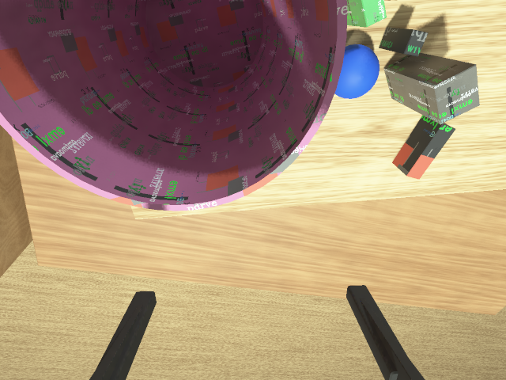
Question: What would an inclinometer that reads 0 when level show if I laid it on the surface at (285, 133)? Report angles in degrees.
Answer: 90

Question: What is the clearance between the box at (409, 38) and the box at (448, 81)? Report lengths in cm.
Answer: 1.5

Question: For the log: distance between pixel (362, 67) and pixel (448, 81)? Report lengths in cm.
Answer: 7.9

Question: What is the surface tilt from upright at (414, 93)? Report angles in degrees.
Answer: 0

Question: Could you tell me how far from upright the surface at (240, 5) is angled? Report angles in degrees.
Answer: 90

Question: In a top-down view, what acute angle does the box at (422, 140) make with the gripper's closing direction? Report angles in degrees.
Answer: 72

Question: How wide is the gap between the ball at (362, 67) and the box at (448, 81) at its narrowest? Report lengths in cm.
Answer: 2.2

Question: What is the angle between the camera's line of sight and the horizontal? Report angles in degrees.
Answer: 57

